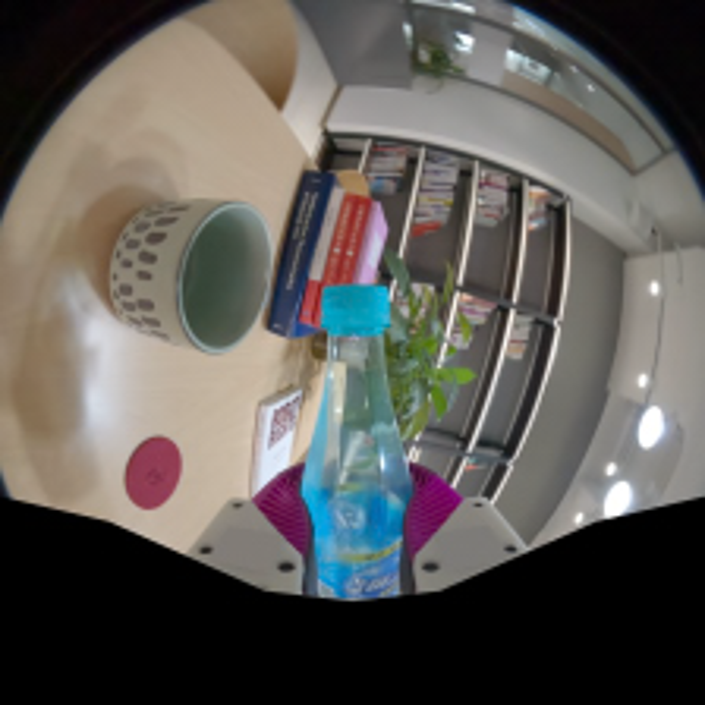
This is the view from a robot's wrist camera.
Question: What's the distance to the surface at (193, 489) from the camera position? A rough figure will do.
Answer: 27 centimeters

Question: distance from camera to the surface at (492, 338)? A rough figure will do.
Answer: 192 centimeters

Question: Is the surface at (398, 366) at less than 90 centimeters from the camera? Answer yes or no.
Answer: yes

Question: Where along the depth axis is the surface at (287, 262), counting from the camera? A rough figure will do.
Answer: 37 centimeters

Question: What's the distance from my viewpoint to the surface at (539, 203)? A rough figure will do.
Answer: 153 centimeters

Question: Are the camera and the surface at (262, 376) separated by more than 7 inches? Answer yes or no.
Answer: yes

